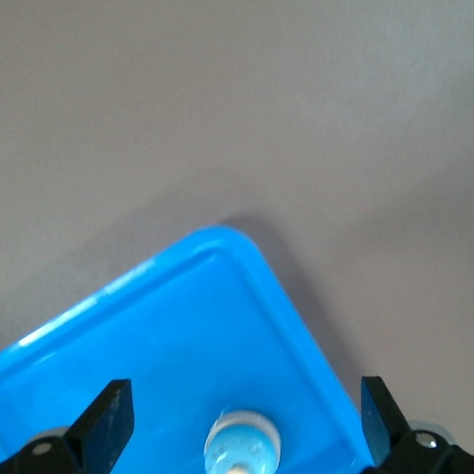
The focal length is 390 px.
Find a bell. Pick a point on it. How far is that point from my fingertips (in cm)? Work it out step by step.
Where the fingertips would meet: pixel (246, 384), depth ≈ 16.4 cm
Bell: pixel (241, 449), depth ≈ 30.5 cm
Forward = object depth - fingertip depth = 30.5 - 16.4 = 14.1 cm
Right of the fingertips ≈ -1.4 cm
Down from the fingertips ≈ 10.3 cm
Straight-line distance = √(forward² + right² + down²) = √(14.1² + (-1.4)² + 10.3²) = 17.5 cm
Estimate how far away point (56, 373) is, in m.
0.339
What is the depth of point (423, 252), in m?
0.304
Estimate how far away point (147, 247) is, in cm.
32.0
